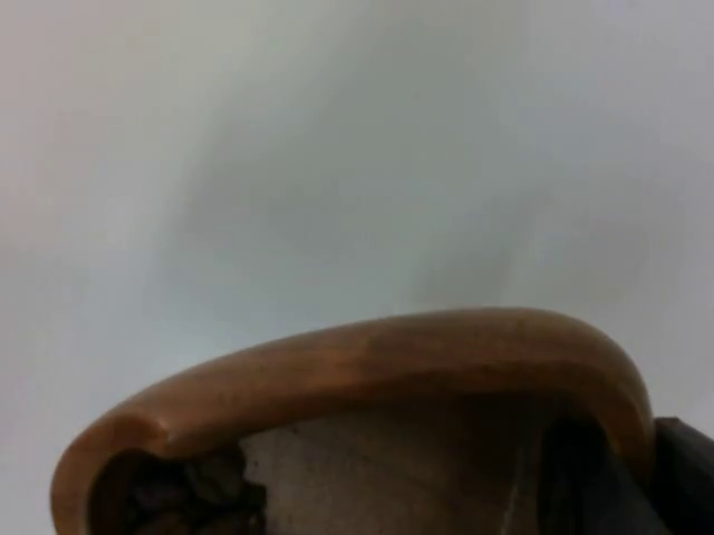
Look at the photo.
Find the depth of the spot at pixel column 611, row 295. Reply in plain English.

The spot at pixel column 611, row 295 sits about 8.7 inches away.

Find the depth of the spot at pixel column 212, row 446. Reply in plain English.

The spot at pixel column 212, row 446 sits about 3.9 inches away.

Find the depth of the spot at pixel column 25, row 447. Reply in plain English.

The spot at pixel column 25, row 447 sits about 8.0 inches away.

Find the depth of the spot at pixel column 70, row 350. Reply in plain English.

The spot at pixel column 70, row 350 sits about 8.0 inches away.

